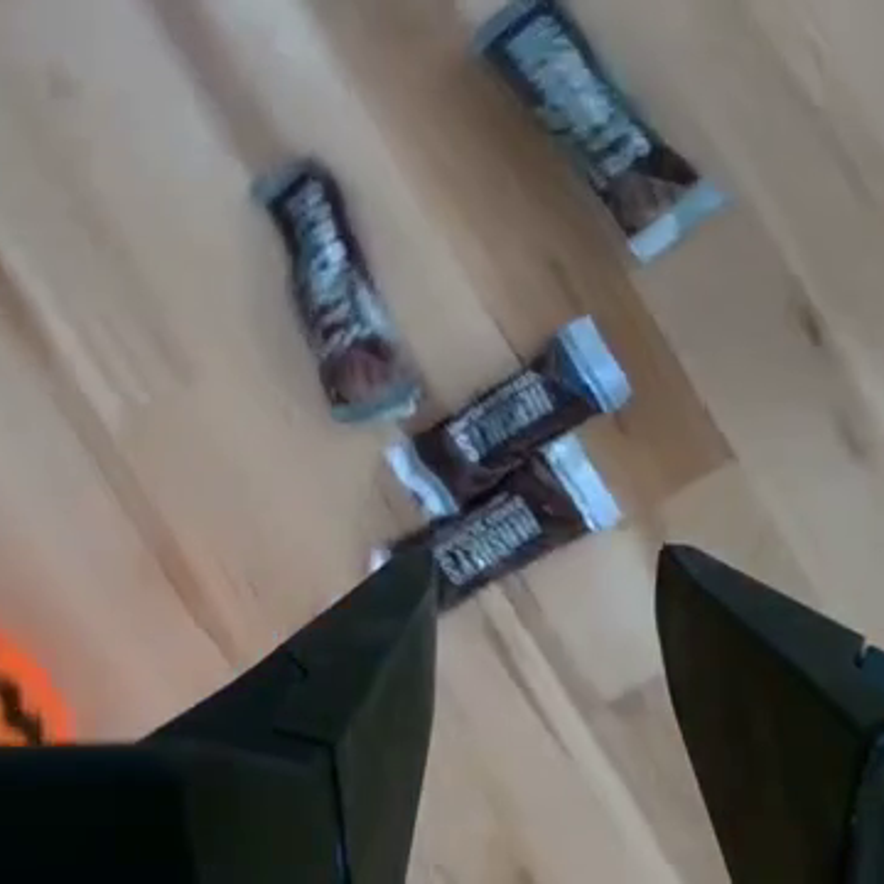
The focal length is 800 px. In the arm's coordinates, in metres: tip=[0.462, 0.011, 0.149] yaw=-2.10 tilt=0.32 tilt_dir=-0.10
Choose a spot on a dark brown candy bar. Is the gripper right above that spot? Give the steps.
Dark brown candy bar: at (570, 389)
Going straight down, the gripper lands at: (578, 471)
Gap right in the picture ≈ -0.002 m
Gap up in the picture ≈ 0.025 m
Picture right, in the arm's axes = (cos(yaw), sin(yaw)) = (cos(-2.10), sin(-2.10)) = (-0.505, -0.863)
Picture up, in the arm's axes = (-sin(yaw), cos(yaw)) = (0.863, -0.505)
Move = gap right * picture right + gap up * picture up = -0.002 * (-0.505, -0.863) + 0.025 * (0.863, -0.505) = (0.023, -0.011) m
Target = tip + move = (0.462, 0.011) + (0.023, -0.011) = (0.485, 0.000) m
Length of the move = sqrt(0.023^2 + (-0.011)^2) = 0.025 m
Lined up (within 0.02 m)? 0.025 >= 0.02, so no
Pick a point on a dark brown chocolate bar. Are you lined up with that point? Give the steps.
Dark brown chocolate bar: at (362, 359)
Going straight down, the gripper lands at: (578, 471)
Gap right in the picture ≈ -0.068 m
Gap up in the picture ≈ 0.035 m
Picture right, in the arm's axes = (cos(yaw), sin(yaw)) = (cos(-2.10), sin(-2.10)) = (-0.505, -0.863)
Picture up, in the arm's axes = (-sin(yaw), cos(yaw)) = (0.863, -0.505)
Move = gap right * picture right + gap up * picture up = -0.068 * (-0.505, -0.863) + 0.035 * (0.863, -0.505) = (0.065, 0.041) m
Target = tip + move = (0.462, 0.011) + (0.065, 0.041) = (0.527, 0.052) m
Length of the move = sqrt(0.065^2 + 0.041^2) = 0.077 m
Lined up (within 0.02 m)? 0.077 >= 0.02, so no
